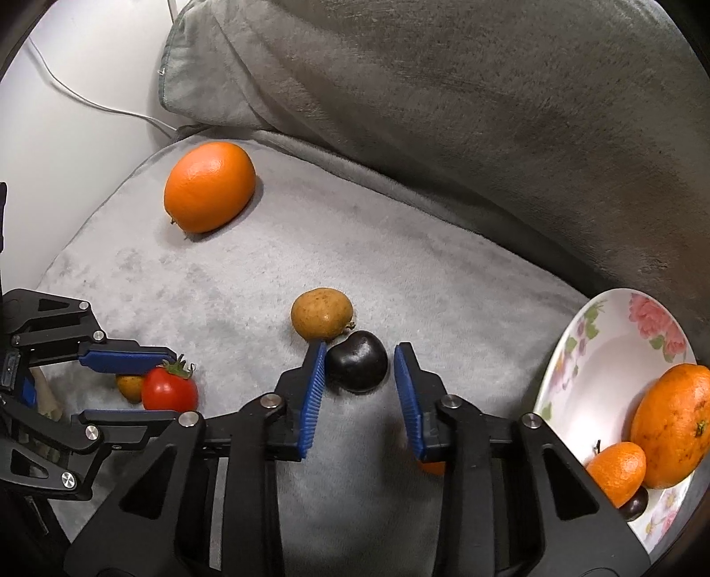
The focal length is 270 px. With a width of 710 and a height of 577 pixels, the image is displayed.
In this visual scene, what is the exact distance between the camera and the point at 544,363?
0.380 feet

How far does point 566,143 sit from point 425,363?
0.125m

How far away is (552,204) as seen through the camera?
11.3 centimetres

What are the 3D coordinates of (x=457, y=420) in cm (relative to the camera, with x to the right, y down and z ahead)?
(2.9, 4.0, 6.7)

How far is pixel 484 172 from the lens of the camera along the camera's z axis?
0.429 feet

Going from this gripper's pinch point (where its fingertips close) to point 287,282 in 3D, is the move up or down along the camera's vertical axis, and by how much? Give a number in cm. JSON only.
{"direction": "up", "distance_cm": 3.5}

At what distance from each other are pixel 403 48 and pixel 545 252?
145 mm

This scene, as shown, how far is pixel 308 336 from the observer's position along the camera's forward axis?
123 millimetres

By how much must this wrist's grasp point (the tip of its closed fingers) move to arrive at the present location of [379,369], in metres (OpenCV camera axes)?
(0.009, 0.002, -0.016)

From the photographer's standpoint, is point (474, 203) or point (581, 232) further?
point (474, 203)

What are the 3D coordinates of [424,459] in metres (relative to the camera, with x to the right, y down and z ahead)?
(0.019, 0.051, 0.064)

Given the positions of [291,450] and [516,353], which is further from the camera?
[516,353]

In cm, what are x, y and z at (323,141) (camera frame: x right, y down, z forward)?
(-2.8, -11.9, 21.1)

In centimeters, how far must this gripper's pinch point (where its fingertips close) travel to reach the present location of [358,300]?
3.1

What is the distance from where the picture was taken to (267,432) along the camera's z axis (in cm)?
6.6

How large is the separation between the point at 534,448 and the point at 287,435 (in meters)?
0.069

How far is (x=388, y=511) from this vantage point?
87 mm

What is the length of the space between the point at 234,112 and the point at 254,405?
0.982 feet

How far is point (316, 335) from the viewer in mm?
121

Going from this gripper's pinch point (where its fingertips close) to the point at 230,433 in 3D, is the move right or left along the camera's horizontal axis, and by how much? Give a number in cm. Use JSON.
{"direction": "left", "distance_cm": 3.8}

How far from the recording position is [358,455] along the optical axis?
0.337 ft

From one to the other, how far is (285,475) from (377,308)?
0.316ft

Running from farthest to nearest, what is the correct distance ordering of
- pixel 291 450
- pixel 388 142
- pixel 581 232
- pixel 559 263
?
pixel 388 142, pixel 559 263, pixel 581 232, pixel 291 450

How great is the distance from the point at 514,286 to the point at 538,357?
4.5cm

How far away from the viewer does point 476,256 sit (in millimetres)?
157

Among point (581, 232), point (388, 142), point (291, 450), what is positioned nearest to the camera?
point (291, 450)
